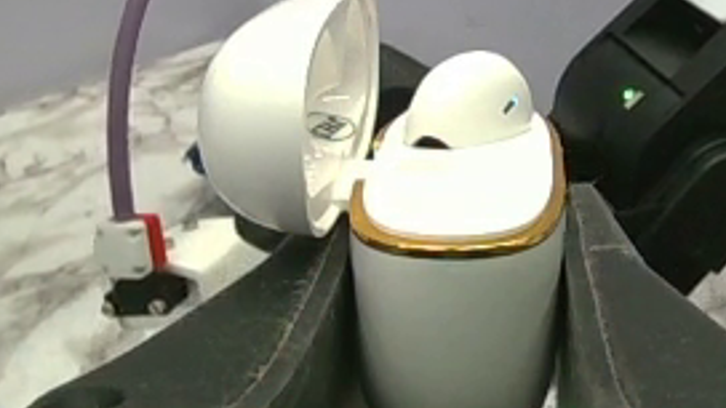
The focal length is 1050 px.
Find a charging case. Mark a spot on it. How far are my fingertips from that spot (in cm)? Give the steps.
Where the fingertips would meet: pixel (469, 208), depth ≈ 14.9 cm
Charging case: pixel (457, 230), depth ≈ 10.1 cm
Ahead = object depth - fingertip depth = 10.1 - 14.9 = -4.8 cm
Right of the fingertips ≈ 0.1 cm
Down from the fingertips ≈ -0.4 cm
Distance = √(ahead² + right² + down²) = √((-4.8)² + 0.1² + (-0.4)²) = 4.8 cm
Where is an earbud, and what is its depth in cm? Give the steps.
Pixel: (473, 97)
Edges: (412, 100), (529, 100)
Apparent span = 529 - 412 = 117 px
Physical span ≈ 1.4 cm
Depth = focal length × physical span / apparent span = 1050 × 1.4 / 117 = 12.6 cm
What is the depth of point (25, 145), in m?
0.789
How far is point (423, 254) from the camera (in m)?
0.099
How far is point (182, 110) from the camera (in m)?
0.885
